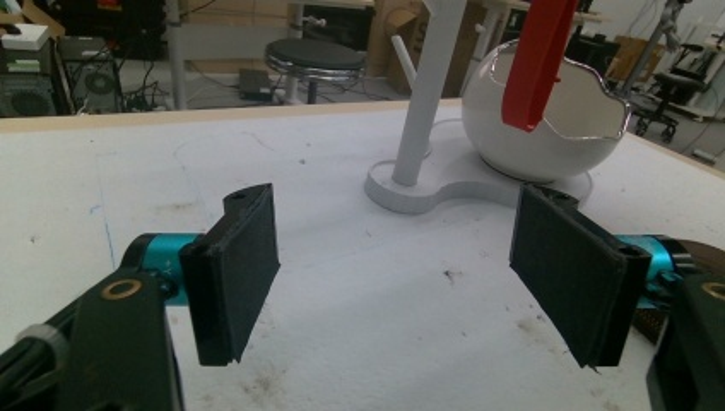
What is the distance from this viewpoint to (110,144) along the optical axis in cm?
28.6

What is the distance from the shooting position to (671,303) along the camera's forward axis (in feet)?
0.229

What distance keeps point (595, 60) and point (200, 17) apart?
3.134 m

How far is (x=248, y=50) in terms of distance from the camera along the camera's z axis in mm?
2072

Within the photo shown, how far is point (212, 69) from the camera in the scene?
2.102m

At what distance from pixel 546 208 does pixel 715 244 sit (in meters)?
0.356

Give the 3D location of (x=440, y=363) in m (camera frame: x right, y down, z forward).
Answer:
(0.038, 0.076, 0.175)

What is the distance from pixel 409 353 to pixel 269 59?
107.0cm

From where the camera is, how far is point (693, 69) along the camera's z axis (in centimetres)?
284.7

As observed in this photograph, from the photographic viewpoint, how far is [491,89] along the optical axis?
291 mm

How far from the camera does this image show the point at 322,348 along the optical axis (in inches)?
6.72

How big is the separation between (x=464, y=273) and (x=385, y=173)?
3.98 inches

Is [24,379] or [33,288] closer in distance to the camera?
[24,379]

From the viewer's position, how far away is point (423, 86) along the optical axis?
0.814 ft

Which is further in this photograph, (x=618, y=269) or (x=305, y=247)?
(x=305, y=247)

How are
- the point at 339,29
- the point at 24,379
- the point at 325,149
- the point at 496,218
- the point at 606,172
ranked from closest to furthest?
the point at 24,379 < the point at 496,218 < the point at 325,149 < the point at 606,172 < the point at 339,29

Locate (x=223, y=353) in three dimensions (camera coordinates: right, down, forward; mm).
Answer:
(-28, 30, 74)

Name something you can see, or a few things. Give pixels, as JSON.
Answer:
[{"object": "red strap", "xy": [534, 59]}]
